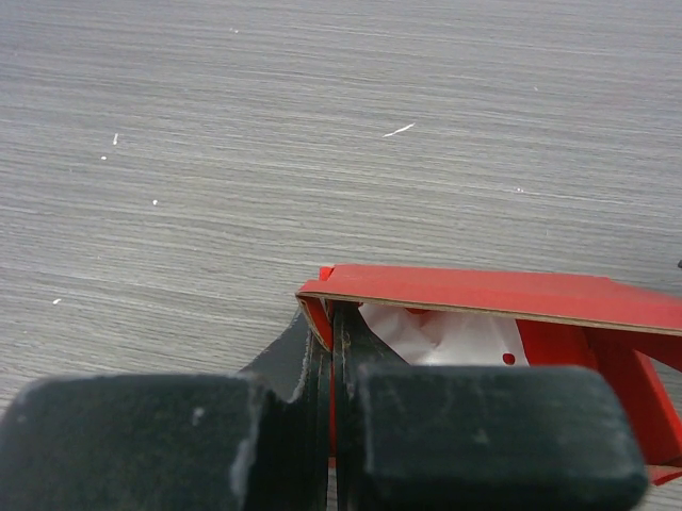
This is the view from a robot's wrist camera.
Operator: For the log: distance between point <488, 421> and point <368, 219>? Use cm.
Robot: Approx. 20.4 centimetres.
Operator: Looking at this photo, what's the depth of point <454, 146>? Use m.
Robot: Approx. 0.267 metres.
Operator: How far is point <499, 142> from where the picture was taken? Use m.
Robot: Approx. 0.269 metres.
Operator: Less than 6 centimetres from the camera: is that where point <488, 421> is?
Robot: Yes.
